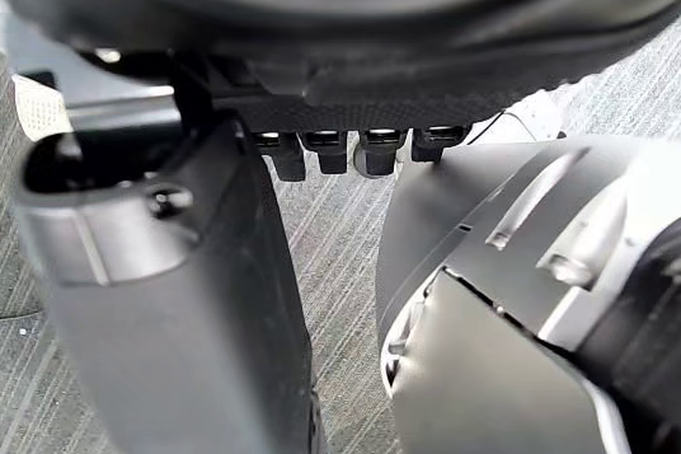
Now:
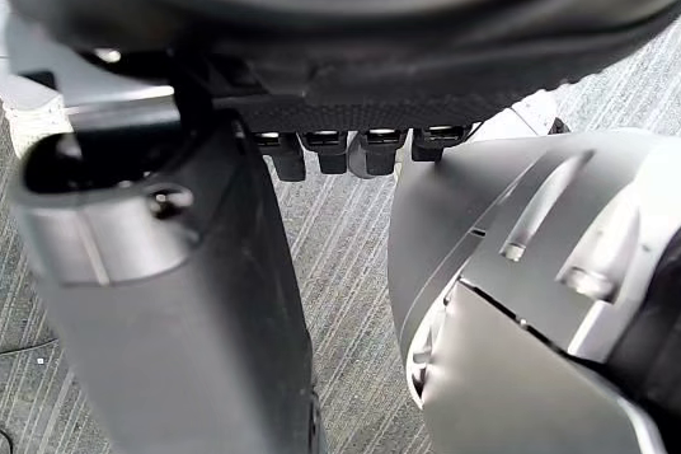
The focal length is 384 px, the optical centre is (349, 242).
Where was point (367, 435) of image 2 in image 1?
[348, 435]
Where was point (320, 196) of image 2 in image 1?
[323, 191]
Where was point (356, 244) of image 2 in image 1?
[354, 243]
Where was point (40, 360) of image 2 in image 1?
[22, 331]
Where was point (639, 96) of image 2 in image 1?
[649, 122]
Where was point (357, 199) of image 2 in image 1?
[360, 197]
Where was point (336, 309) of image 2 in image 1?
[328, 307]
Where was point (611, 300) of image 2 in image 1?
moved
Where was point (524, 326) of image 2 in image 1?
moved
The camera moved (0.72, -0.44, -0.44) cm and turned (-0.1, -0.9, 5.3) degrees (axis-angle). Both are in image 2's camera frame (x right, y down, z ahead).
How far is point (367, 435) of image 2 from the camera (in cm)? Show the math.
In image 1: (348, 435)
Lens distortion: small
Corrected for the turn = (348, 435) rotated by (0.1, 0.9, -5.3) degrees = (372, 433)
Parallax in x = 372 − 367 = 5 px, too small to triangulate
Depth ≈ 66.5 cm
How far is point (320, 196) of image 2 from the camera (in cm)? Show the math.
In image 1: (323, 191)
Lens distortion: small
Corrected for the turn = (323, 191) rotated by (0.1, 0.9, -5.3) degrees = (324, 193)
Parallax in x = 324 − 320 = 4 px, too small to triangulate
Depth ≈ 58.7 cm
